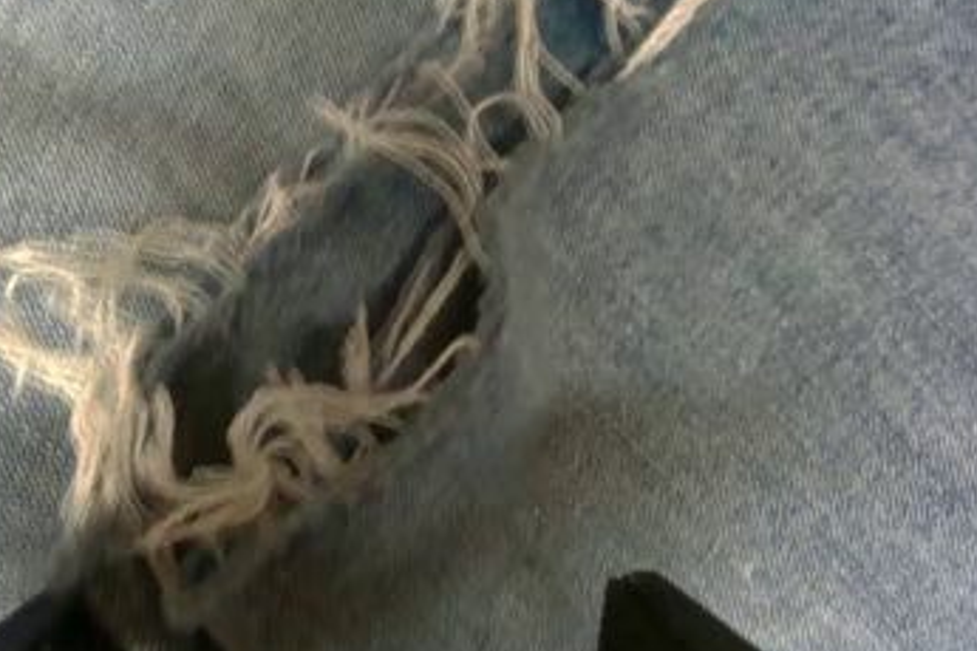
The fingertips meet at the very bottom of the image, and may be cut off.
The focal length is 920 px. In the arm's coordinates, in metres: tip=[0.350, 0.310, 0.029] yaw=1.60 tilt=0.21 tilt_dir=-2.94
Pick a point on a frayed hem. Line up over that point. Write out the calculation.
Frayed hem: at (315, 358)
Going straight down, the gripper lands at: (366, 507)
Gap right in the image ≈ -0.006 m
Gap up in the image ≈ 0.019 m
Image right, in the arm's axes = (cos(yaw), sin(yaw)) = (cos(1.60), sin(1.60)) = (-0.029, 1.000)
Image up, in the arm's axes = (-sin(yaw), cos(yaw)) = (-1.000, -0.029)
Move = gap right * image right + gap up * image up = -0.006 * (-0.029, 1.000) + 0.019 * (-1.000, -0.029) = (-0.019, -0.007) m
Target = tip + move = (0.350, 0.310) + (-0.019, -0.007) = (0.331, 0.303) m
Length of the move = sqrt((-0.019)^2 + (-0.007)^2) = 0.02025 m
Already lined up (within 0.02 m)? 0.02025 >= 0.02, so no
